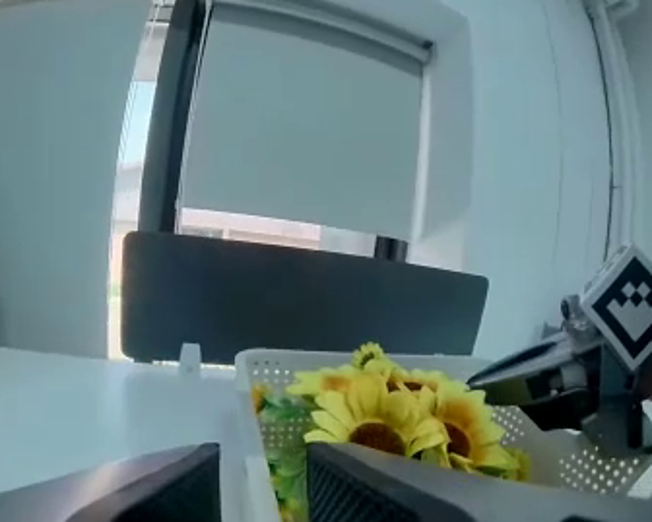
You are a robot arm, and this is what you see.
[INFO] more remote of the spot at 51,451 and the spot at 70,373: spot at 70,373
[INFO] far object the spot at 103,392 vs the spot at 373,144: spot at 373,144
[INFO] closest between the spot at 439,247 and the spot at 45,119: spot at 45,119
